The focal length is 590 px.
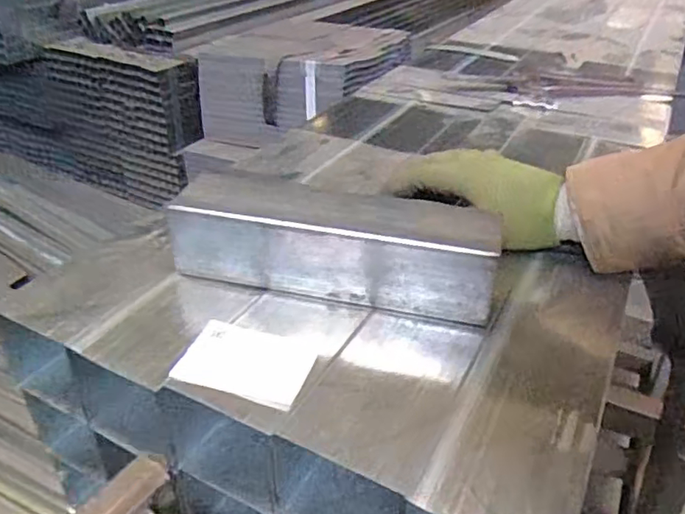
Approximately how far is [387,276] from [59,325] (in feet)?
0.74

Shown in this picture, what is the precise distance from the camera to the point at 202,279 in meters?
0.44

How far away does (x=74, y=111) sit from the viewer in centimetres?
264.7

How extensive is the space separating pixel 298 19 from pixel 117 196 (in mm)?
1161

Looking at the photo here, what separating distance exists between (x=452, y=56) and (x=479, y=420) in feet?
2.62

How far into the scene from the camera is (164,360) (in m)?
0.38

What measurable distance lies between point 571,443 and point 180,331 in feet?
0.84

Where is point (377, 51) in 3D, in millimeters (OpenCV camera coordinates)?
(113, -663, 1895)

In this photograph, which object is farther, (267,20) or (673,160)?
(267,20)

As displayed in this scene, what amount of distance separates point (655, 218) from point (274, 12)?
261.2cm

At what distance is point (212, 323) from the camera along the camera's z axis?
15.53 inches

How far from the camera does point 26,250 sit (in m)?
2.42

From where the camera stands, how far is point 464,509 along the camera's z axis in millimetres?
287

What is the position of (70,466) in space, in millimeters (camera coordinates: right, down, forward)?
(-228, 176, 491)

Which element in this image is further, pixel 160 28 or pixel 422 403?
pixel 160 28

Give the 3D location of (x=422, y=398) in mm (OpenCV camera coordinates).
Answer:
(48, 85, 352)

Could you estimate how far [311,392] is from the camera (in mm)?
346

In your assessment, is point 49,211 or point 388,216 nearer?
point 388,216

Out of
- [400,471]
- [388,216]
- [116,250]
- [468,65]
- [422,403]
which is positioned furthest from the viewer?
[468,65]

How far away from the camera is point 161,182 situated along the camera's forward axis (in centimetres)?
250.9

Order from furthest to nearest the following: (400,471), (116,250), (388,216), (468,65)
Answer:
1. (468,65)
2. (116,250)
3. (388,216)
4. (400,471)

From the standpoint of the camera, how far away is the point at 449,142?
69.6cm

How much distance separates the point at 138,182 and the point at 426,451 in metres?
2.49
